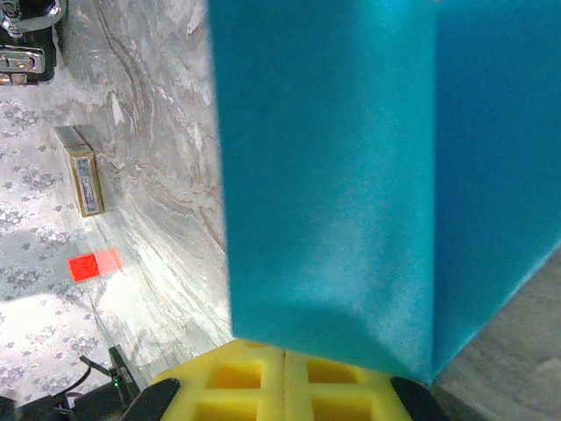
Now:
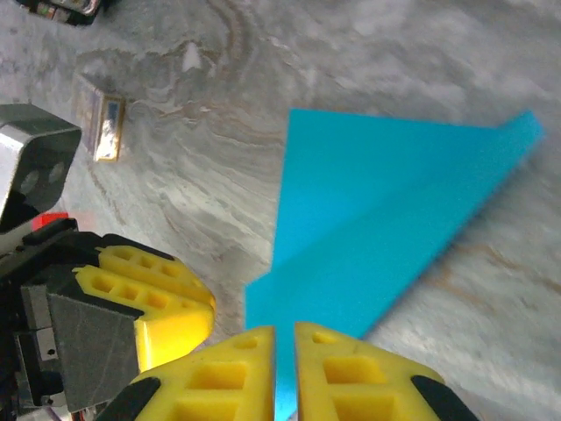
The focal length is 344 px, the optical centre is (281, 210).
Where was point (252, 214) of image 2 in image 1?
[194, 289]
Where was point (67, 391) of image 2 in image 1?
out of view
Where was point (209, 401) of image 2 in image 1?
on the gripper
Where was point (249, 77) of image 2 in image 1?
[155, 135]
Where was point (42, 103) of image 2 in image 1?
[57, 150]
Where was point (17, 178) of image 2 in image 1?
out of view
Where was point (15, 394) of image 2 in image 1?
out of view
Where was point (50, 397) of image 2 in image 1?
out of view
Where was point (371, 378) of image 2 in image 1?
on the gripper
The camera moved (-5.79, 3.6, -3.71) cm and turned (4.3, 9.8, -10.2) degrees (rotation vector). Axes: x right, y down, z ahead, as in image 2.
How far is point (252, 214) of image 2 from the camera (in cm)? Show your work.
Same point in image 1: (194, 289)
Lens distortion: small
Without the rotation = (194, 289) rotated by (-4.3, -9.8, 10.2) degrees = (109, 299)
Disparity in x = 109 - 252 = -143 px
Pixels from centre = 109 - 281 = -172 px
Depth = (focal length × move right - pixels from centre × move ahead) / disparity = (344 × (-5.79) - (-172) × (-3.71)) / (-143) = (-1991.76 - 638.12) / (-143) = -2629.88 / (-143) = 18.4 cm
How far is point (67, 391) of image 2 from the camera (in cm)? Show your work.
Same point in image 1: out of view, so can't triangulate
Estimated depth ≈ 14.4 cm
